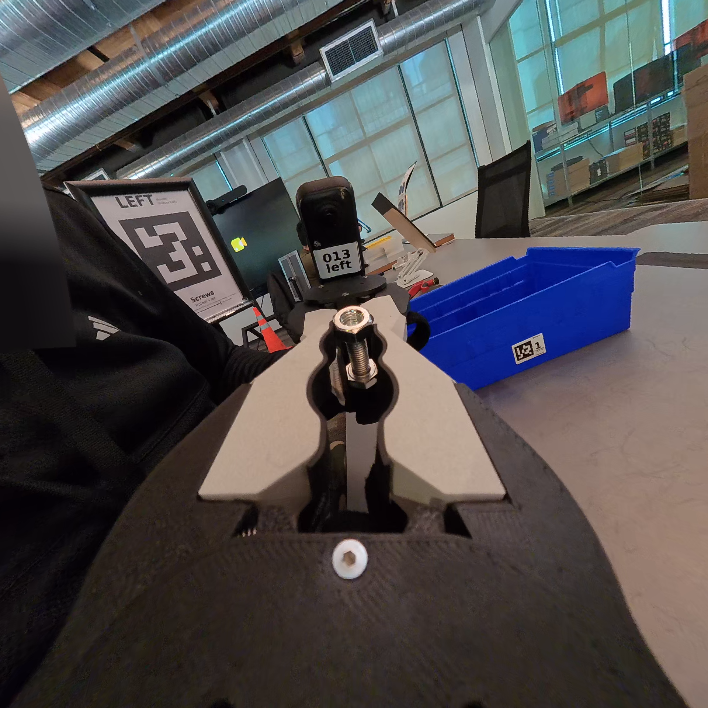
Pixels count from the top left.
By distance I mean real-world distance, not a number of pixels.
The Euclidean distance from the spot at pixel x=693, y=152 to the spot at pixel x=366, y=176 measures 11.8 feet.
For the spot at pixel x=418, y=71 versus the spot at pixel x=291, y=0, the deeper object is the spot at pixel x=418, y=71.
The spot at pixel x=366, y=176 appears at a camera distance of 15.4 feet.
